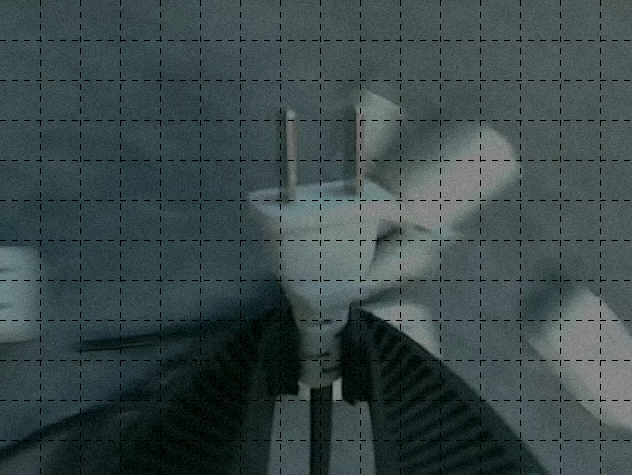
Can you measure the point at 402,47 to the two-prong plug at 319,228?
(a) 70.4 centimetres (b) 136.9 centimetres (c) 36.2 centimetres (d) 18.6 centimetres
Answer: d
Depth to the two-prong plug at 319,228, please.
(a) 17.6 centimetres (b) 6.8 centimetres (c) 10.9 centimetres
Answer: c
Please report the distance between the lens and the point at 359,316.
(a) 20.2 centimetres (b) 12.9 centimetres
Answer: b
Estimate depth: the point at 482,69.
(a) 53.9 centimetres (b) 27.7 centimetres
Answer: b
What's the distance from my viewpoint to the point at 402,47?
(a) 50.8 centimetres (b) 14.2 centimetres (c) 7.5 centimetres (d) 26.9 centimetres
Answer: d
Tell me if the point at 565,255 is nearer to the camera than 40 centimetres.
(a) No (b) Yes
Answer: b
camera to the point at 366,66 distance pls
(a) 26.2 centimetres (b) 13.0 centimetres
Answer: a
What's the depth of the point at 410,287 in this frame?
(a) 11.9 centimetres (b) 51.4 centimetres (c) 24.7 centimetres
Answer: c
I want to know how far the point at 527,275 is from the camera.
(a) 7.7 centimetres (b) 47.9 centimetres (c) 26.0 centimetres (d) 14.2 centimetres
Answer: c
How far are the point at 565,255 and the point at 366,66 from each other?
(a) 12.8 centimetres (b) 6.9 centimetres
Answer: a
